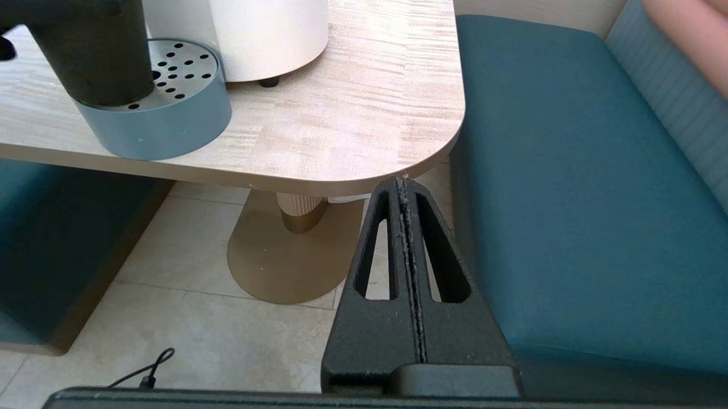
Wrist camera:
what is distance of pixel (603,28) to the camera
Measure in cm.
Approximately 130.7 cm.
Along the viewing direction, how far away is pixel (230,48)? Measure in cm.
Around 34.3 cm.
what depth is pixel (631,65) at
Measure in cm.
Its depth is about 109.0 cm.
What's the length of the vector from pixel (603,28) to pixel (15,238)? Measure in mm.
Around 1778 mm.
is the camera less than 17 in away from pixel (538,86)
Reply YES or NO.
NO
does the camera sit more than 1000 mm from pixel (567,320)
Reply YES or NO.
NO
